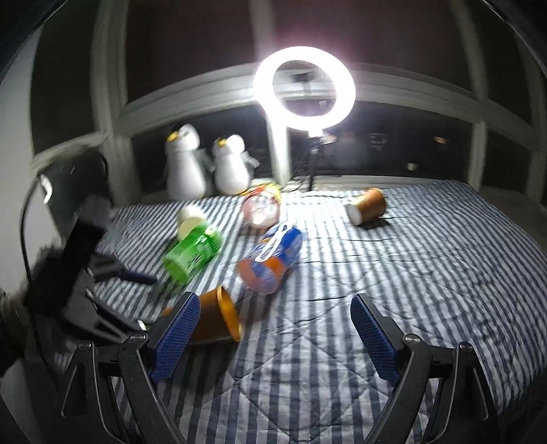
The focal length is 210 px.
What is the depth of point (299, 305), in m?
0.290
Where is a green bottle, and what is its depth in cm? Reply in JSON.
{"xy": [188, 256], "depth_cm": 33.8}
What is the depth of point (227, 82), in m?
0.557
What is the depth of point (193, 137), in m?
0.633
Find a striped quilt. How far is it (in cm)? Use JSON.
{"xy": [445, 265], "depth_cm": 30.2}
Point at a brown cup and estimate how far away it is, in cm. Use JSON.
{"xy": [367, 207], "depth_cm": 43.1}
